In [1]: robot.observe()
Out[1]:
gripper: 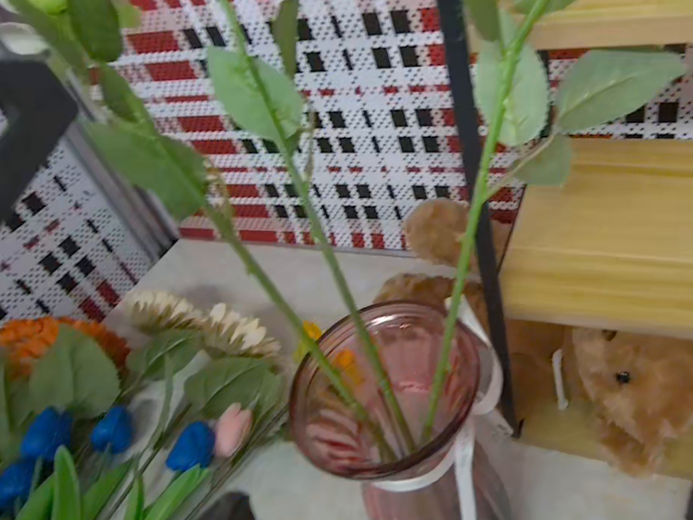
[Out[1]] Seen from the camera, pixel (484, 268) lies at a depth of 302 mm.
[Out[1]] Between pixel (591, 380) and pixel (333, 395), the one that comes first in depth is pixel (333, 395).
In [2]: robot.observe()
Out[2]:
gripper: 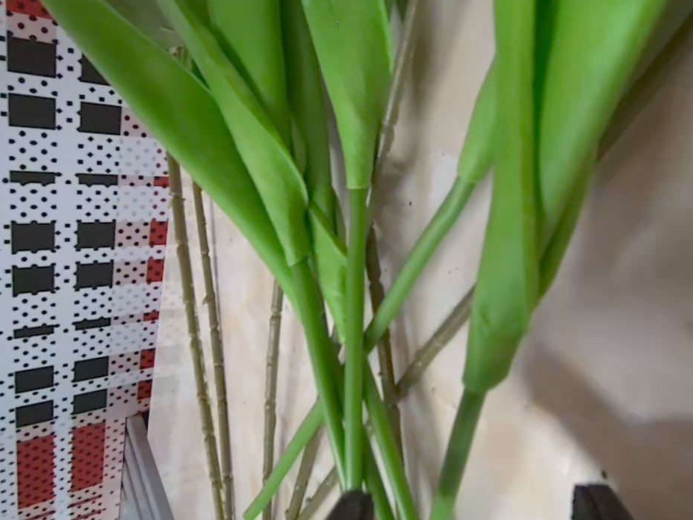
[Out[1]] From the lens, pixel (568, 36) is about 196 mm away.
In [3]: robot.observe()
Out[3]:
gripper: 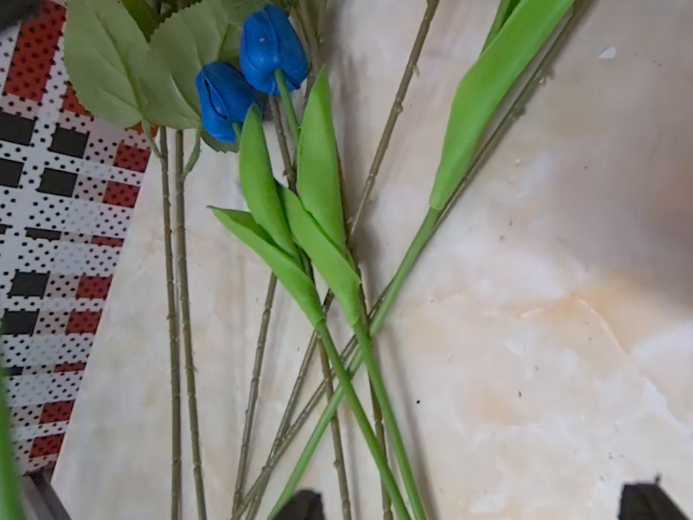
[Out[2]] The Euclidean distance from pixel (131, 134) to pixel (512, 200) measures 367 mm.
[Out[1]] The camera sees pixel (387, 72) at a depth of 539 mm.
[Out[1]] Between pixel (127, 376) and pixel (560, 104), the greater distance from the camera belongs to pixel (127, 376).
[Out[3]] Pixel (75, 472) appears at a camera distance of 450 mm.
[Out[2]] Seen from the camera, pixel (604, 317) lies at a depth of 94 mm.
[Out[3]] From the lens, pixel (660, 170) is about 166 mm away.
